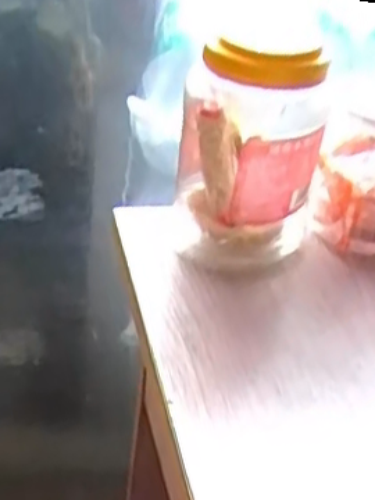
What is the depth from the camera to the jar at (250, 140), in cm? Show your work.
Opposite edges: (262, 49), (239, 270)
Actual size across the view ~ 16.3 cm
Apparent size = sqrt((262 - 239)**2 + (270 - 49)**2) = 222 px
Focal length ~ 830 px
Depth = focal length * actual size / apparent size = 830 * 16.3 / 222 = 60.9 cm
